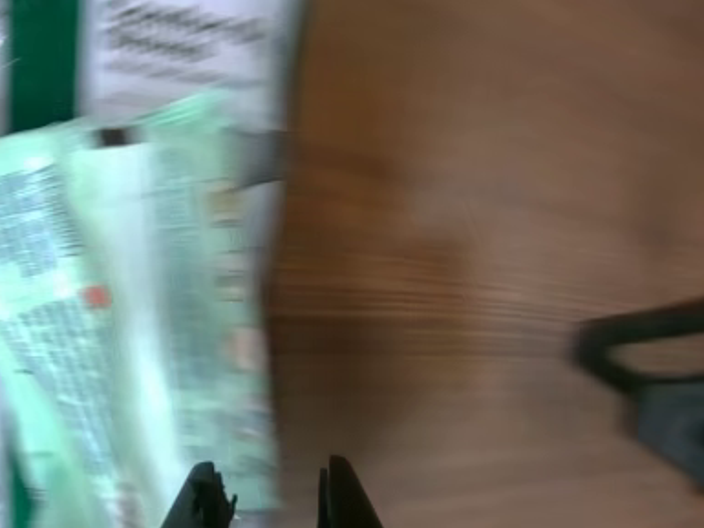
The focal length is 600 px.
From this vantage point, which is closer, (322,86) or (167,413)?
(167,413)

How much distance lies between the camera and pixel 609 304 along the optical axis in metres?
0.310

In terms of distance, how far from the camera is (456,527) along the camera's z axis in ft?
0.872

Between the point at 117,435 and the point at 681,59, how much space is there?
0.319 meters

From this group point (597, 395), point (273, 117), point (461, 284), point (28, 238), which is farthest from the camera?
point (597, 395)

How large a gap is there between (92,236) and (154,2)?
0.209 ft

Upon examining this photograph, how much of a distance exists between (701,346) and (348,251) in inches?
10.32

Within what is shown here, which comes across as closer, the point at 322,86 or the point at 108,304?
the point at 108,304

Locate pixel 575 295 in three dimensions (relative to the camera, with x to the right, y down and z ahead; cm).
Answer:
(10.5, 1.5, 29.3)

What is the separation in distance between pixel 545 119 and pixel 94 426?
21.8cm

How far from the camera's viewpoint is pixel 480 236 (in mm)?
250

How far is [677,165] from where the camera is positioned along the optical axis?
32.9 cm

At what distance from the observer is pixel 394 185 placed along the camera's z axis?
221mm

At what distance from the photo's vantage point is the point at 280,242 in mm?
196

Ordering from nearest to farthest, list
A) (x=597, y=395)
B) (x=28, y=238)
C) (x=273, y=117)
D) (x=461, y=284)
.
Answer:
1. (x=28, y=238)
2. (x=273, y=117)
3. (x=461, y=284)
4. (x=597, y=395)

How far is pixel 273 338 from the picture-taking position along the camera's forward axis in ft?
0.654

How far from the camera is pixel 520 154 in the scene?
0.847 ft

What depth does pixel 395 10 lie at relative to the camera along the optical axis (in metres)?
0.213

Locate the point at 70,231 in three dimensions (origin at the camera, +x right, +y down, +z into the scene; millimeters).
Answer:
(-65, -8, 131)

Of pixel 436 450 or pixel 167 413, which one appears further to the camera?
pixel 436 450

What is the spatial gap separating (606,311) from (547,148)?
0.308ft

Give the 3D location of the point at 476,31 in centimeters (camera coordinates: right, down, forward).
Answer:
(4.7, -8.9, 23.6)

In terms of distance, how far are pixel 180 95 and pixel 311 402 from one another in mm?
114
